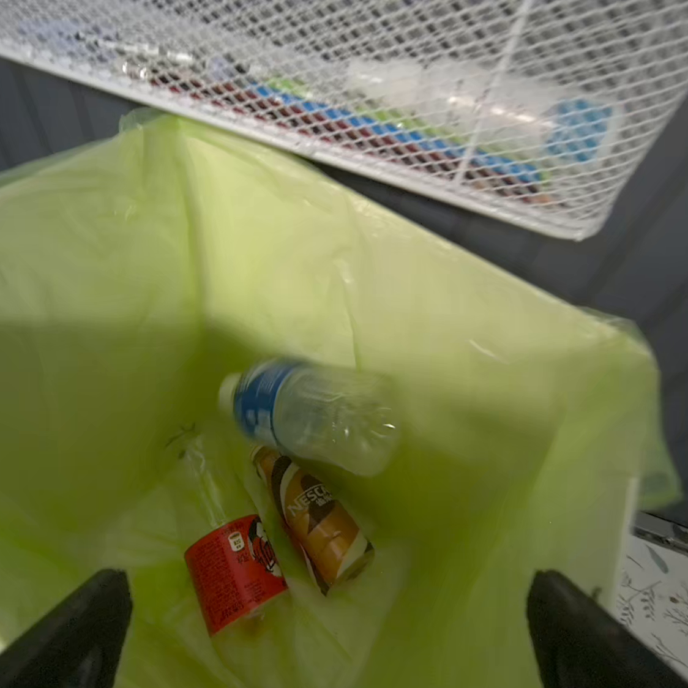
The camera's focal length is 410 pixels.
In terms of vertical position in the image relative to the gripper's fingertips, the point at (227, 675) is further down.
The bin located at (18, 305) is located 215 mm from the end effector's fingertips.
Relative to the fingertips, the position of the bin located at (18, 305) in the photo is higher.
